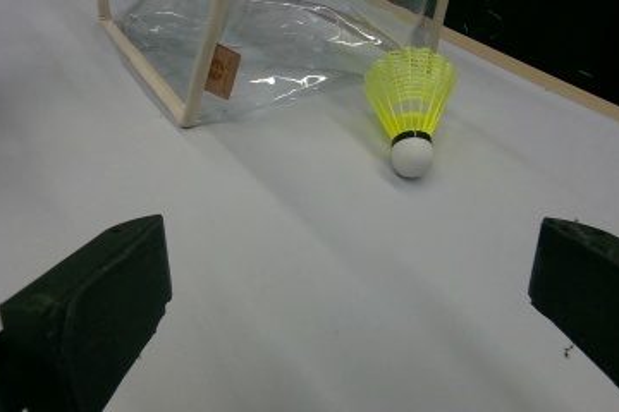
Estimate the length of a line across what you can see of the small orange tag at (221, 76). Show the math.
Real size ≈ 3.0 cm
Edges: (217, 94), (229, 48)
Apparent size = √((229 - 217)² + (94 - 48)²) = 48 px
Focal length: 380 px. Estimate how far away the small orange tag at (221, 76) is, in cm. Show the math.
Depth = focal length · real size / apparent size = 380 · 3.0 / 48 = 23.8 cm
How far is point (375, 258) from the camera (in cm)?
19.6
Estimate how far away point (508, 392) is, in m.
0.154
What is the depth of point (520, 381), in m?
0.157
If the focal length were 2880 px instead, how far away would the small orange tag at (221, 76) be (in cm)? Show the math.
Depth = focal length · real size / apparent size = 2880 · 3.0 / 48 = 180.0 cm
